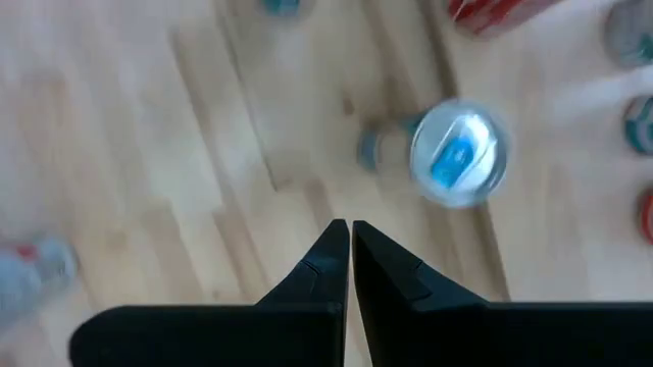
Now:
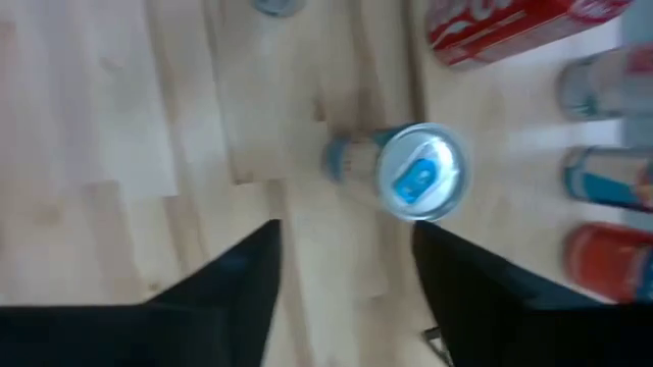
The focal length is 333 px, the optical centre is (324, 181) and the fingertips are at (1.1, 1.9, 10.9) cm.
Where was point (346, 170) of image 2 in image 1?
[381, 161]
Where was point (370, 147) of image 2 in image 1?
[401, 134]
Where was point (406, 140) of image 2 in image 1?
[434, 123]
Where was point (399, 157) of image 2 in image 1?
[430, 141]
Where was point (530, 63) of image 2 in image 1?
[567, 14]
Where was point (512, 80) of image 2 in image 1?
[549, 35]
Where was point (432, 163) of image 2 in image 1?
[466, 141]
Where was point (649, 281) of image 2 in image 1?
out of view
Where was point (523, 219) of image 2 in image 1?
[584, 184]
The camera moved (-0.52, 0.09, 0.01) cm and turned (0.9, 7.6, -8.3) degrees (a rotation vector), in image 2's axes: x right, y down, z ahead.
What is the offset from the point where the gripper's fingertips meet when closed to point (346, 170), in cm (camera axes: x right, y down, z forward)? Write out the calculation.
Match in image 1: (381, 161)
Lens distortion: small
Corrected for the turn = (381, 161) rotated by (-0.9, -7.6, 8.3) degrees = (338, 172)
Disparity in x = 338 - 346 = -8 px, too small to triangulate
Depth: about 22.3 cm
Right of the camera = (x - centre x) * depth / focal length = (346 - 324) * 22.3 / 333 = 1.5 cm
Down from the camera = (y - centre y) * depth / focal length = (170 - 181) * 22.3 / 333 = -0.7 cm
From the fingertips = (right, down, depth) - fingertips = (1.5, -0.7, 22.3) - (1.1, 1.9, 10.9) = (0.4, -2.6, 11.4) cm
Between the fingers? no
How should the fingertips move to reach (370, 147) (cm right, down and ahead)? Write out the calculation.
Match in image 1: (401, 134)
Lens distortion: small
Corrected for the turn = (401, 134) rotated by (-0.9, -7.6, 8.3) degrees = (361, 148)
Disparity in x = 361 - 370 = -9 px, too small to triangulate
Depth: about 18.4 cm
Right of the camera = (x - centre x) * depth / focal length = (370 - 324) * 18.4 / 333 = 2.5 cm
Down from the camera = (y - centre y) * depth / focal length = (147 - 181) * 18.4 / 333 = -1.9 cm
From the fingertips = (right, down, depth) - fingertips = (2.5, -1.9, 18.4) - (1.1, 1.9, 10.9) = (1.4, -3.8, 7.5) cm
Between the fingers? no
